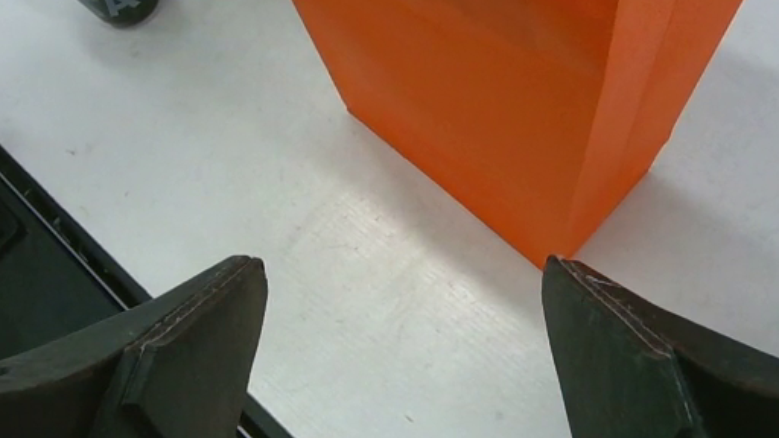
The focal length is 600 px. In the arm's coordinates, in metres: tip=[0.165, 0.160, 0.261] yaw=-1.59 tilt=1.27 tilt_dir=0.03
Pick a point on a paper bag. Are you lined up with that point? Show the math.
Paper bag: at (527, 46)
Spot straight below the gripper: (459, 342)
Gap right in the image ≈ 0.040 m
Gap up in the image ≈ 0.082 m
Image right, in the arm's axes = (cos(yaw), sin(yaw)) = (cos(-1.59), sin(-1.59)) = (-0.019, -1.000)
Image up, in the arm's axes = (-sin(yaw), cos(yaw)) = (1.000, -0.019)
Move = gap right × image right + gap up × image up = 0.040 × (-0.019, -1.000) + 0.082 × (1.000, -0.019) = (0.081, -0.042) m
Goal = tip + move = (0.165, 0.160) + (0.081, -0.042) = (0.246, 0.118) m
Distance to move = √(0.081² + (-0.042)²) = 0.091 m
Lined up (within 0.02 m)? 0.091 ≥ 0.02, so no
